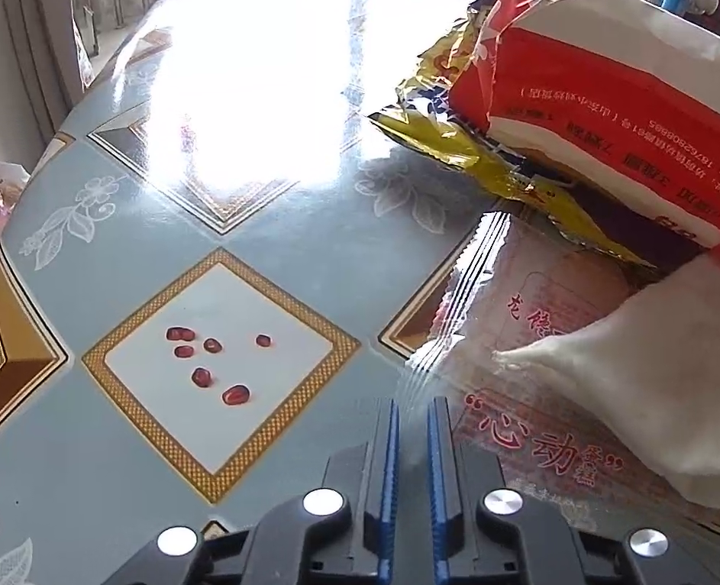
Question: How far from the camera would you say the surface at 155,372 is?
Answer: 0.134 meters.

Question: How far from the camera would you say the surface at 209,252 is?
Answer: 0.168 meters.

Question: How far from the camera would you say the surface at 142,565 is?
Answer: 0.059 meters.

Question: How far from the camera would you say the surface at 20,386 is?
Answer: 0.126 meters.

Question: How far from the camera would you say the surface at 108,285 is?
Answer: 0.156 meters.

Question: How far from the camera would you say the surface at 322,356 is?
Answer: 0.141 meters.

